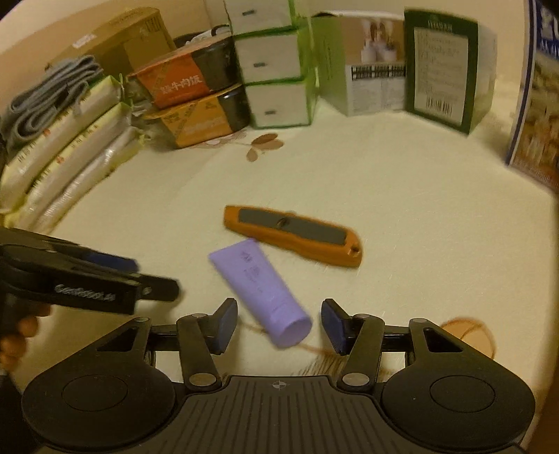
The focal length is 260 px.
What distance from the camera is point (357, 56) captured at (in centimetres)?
32.1

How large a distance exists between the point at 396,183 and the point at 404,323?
0.16m

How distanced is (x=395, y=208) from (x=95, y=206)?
0.44m

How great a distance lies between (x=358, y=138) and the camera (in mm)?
343

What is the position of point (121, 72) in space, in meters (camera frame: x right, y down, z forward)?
(-0.404, -0.434, 0.474)

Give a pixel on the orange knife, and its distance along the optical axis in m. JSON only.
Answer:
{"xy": [293, 235], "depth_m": 0.213}

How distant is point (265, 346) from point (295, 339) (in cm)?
2.6

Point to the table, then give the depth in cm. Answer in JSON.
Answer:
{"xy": [401, 217], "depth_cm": 23.1}

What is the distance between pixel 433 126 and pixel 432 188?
186 mm

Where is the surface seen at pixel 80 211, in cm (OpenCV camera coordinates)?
(-35.1, -5.3, 36.2)

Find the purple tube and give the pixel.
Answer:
[260,287]

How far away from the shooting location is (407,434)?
0.04 meters

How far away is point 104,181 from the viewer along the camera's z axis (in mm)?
421

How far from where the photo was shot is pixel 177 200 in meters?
0.31

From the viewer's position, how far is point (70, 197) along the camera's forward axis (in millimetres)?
375

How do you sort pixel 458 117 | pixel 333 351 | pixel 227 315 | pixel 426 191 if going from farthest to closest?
pixel 458 117
pixel 426 191
pixel 333 351
pixel 227 315

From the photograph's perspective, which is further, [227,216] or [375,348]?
[227,216]

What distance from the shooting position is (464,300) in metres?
0.16

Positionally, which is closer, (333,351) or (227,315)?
(227,315)

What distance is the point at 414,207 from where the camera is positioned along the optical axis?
0.24 meters
